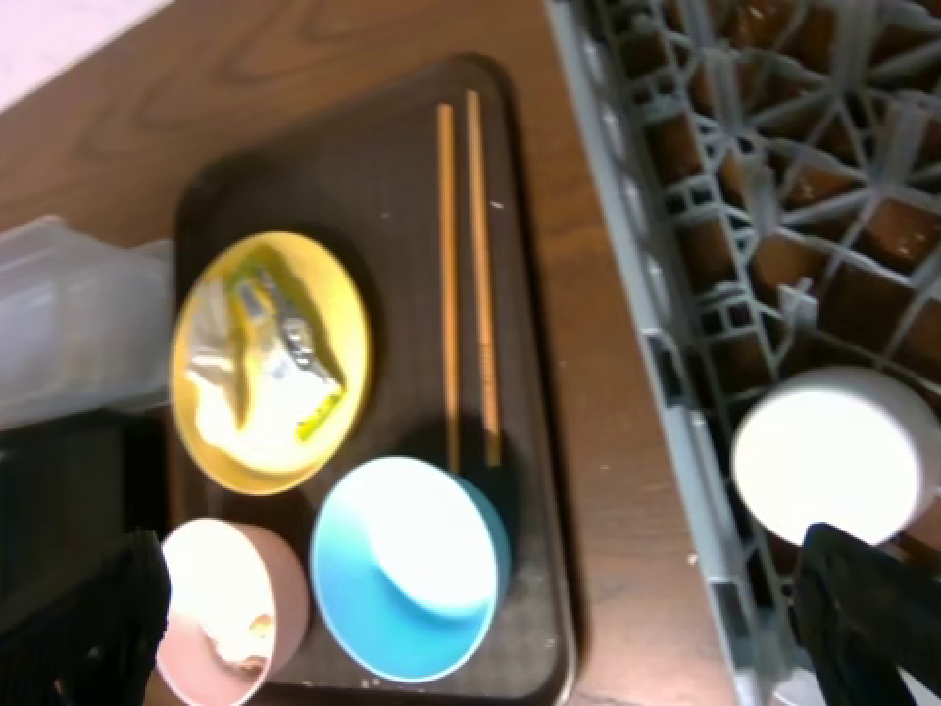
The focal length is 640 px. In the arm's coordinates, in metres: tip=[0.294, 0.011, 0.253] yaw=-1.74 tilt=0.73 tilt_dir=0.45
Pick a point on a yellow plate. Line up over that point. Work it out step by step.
Yellow plate: pixel (310, 263)
Spot straight below the gripper: (706, 484)
Error right in the picture ≈ -0.254 m
Error up in the picture ≈ 0.142 m
Picture right, in the arm's axes = (cos(yaw), sin(yaw)) = (cos(-1.74), sin(-1.74)) = (-0.168, -0.986)
Picture up, in the arm's axes = (-sin(yaw), cos(yaw)) = (0.986, -0.168)
Move = error right · picture right + error up · picture up = -0.254 · (-0.168, -0.986) + 0.142 · (0.986, -0.168) = (0.183, 0.227) m
New position = tip + move = (0.294, 0.011) + (0.183, 0.227) = (0.477, 0.238) m
Length of the move = √(0.183² + 0.227²) = 0.292 m
Lined up to begin with (within 0.02 m)? 0.292 ≥ 0.02, so no
